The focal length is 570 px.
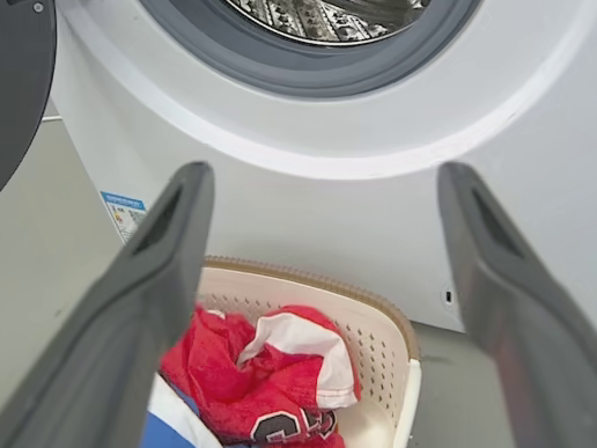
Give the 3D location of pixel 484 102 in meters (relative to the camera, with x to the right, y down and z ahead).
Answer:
(0.148, -0.098, 0.445)

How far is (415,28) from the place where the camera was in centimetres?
42.4

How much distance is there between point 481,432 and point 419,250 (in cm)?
19.6

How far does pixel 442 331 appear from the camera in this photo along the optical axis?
26.77 inches

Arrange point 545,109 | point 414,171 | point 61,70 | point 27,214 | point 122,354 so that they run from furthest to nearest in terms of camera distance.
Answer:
point 27,214 → point 61,70 → point 414,171 → point 545,109 → point 122,354

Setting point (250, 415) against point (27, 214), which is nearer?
point (250, 415)

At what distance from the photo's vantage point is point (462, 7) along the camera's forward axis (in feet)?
1.300

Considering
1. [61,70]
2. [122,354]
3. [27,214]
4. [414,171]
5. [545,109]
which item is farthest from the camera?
[27,214]

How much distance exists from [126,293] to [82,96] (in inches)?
23.00

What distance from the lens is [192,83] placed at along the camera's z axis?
1.821 feet

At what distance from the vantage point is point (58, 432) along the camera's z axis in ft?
0.221

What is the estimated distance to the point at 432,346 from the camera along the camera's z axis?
66.9 centimetres

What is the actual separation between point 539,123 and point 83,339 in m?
0.412

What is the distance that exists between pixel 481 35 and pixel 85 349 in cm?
40.3

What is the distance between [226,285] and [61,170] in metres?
0.579

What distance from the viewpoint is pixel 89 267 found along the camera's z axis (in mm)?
846

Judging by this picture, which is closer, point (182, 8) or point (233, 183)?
point (182, 8)

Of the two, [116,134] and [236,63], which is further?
[116,134]

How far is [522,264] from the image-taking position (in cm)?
8.6

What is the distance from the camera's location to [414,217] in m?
0.542

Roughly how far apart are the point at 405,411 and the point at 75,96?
457mm

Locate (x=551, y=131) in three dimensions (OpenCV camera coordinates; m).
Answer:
(0.191, -0.070, 0.421)

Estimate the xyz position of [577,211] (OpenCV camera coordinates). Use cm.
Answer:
(23.0, -1.1, 46.7)
